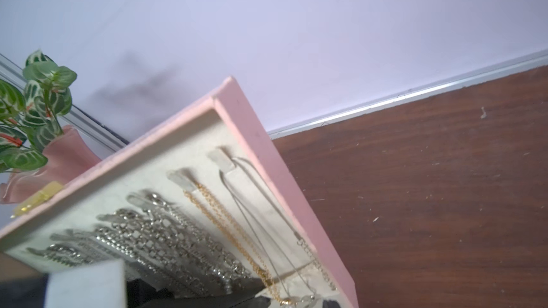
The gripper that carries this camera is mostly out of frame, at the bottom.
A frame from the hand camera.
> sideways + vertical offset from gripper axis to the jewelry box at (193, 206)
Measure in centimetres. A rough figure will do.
5 left, 2 up
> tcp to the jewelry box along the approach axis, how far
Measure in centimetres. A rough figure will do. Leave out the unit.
4
